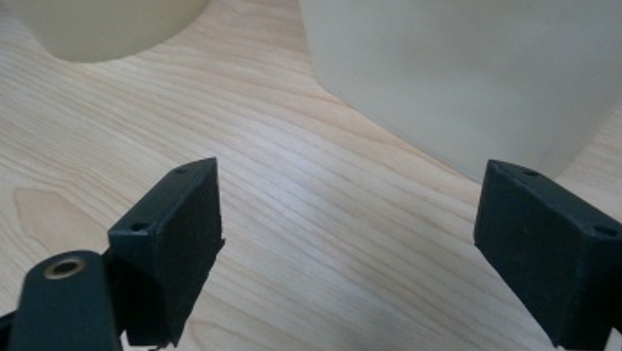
Need depth of point [529, 71] from the camera. Give it in cm. Answer in a sentence.
Answer: I'd estimate 11.5 centimetres.
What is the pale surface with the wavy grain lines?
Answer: It is a light wood-grain tabletop.
What depth would a depth sensor at the camera report for the white tub located at [482, 53], in cm? Tell me briefly.
Answer: Roughly 12.2 centimetres from the viewpoint.
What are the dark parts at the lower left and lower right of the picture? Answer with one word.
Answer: Gripper
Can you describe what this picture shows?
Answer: Two dark gripper fingers reach over a light wood-grain surface, with two pale, whitish containers or blocks standing on it near the top of the picture.
